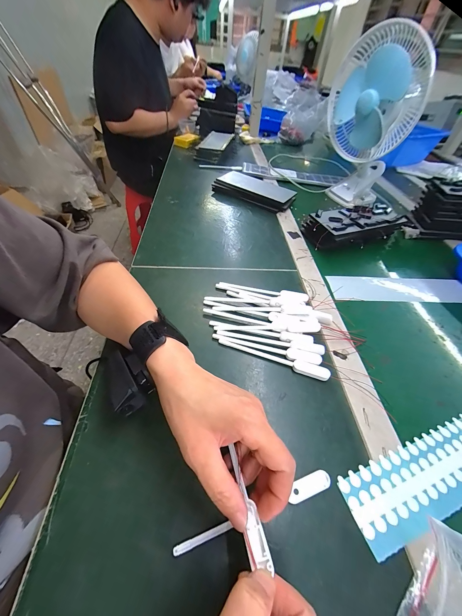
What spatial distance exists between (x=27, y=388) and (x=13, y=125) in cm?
214.3

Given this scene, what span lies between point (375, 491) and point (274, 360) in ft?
0.52

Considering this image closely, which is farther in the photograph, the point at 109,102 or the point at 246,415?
the point at 109,102

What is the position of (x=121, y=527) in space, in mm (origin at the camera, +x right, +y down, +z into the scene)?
(-91, 183, 194)

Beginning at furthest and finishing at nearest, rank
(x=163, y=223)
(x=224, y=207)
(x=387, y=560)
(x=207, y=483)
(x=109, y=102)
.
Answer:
(x=109, y=102) > (x=224, y=207) > (x=163, y=223) > (x=387, y=560) > (x=207, y=483)

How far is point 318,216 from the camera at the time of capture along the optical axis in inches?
18.22

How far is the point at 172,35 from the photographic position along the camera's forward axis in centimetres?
100.9

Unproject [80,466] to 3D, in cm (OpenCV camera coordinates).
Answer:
(-14.1, 14.9, 21.8)

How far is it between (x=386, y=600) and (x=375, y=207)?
588 mm

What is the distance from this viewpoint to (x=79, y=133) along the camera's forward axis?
1.73 meters

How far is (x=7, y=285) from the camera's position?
0.663ft

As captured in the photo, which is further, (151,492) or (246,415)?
(151,492)

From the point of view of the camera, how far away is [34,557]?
179 millimetres

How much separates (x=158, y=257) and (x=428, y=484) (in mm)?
466

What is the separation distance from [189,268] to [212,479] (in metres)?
0.32

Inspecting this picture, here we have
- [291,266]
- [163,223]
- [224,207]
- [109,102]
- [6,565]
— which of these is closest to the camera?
[6,565]

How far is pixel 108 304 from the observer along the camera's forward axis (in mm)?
264

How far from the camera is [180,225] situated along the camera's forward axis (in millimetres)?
509

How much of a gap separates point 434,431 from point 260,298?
261mm

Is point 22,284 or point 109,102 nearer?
point 22,284

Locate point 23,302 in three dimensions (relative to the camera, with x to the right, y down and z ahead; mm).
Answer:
(-197, -5, 222)

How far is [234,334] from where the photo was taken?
32.3cm

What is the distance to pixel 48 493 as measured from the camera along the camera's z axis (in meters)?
0.25
